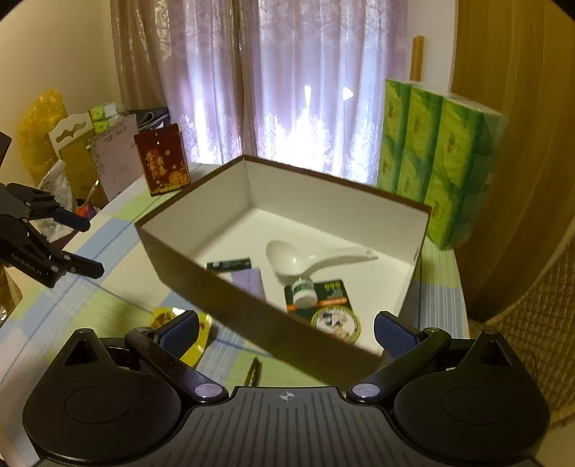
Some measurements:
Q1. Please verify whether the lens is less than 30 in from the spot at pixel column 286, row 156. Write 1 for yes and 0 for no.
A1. 0

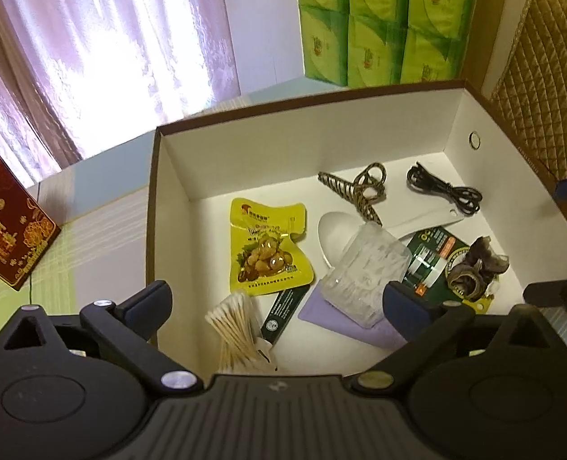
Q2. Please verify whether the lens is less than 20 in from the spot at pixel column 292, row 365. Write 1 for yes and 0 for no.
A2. 1

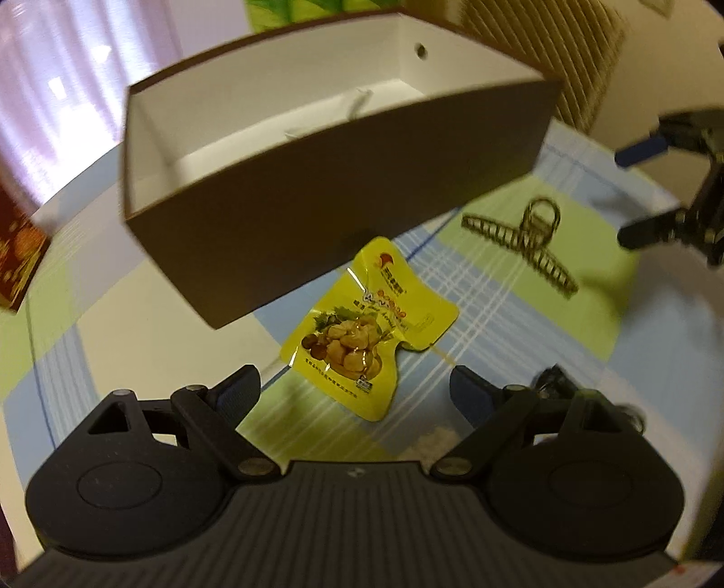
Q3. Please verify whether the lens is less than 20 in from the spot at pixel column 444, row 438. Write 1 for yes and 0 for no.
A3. 1

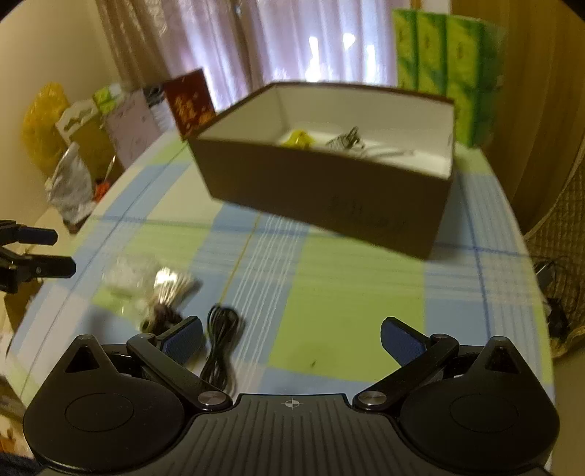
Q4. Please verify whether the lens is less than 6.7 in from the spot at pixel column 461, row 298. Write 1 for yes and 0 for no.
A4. 0

